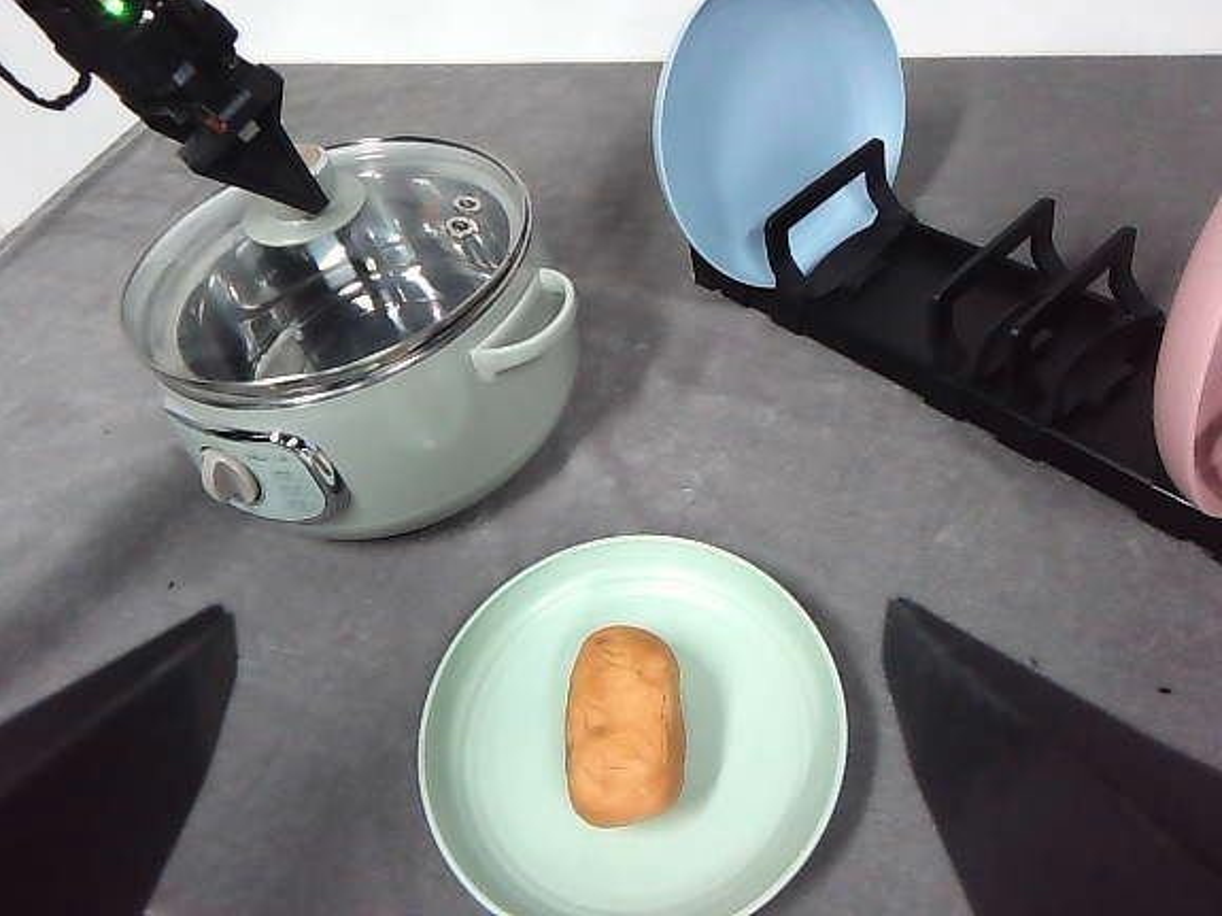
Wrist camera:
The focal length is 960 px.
Which side of the image should the black dish rack at (1010, 345) move toward to become horizontally centred? Answer: left
To place the sage-green steamer at the black dish rack at (1010, 345), which direction across the image would it travel, left or right? Answer: right
Which side is the green plate at (500, 744) on compared to the black dish rack at (1010, 345) in the image, right or left? Answer: left
If the gripper fingers can only open to 2.1 cm, is the orange-brown potato too wide to fit between them? Return a boolean. Answer: true
Which direction, right or left, gets the light blue plate at (778, 90) over to the green plate at (500, 744)? Answer: left
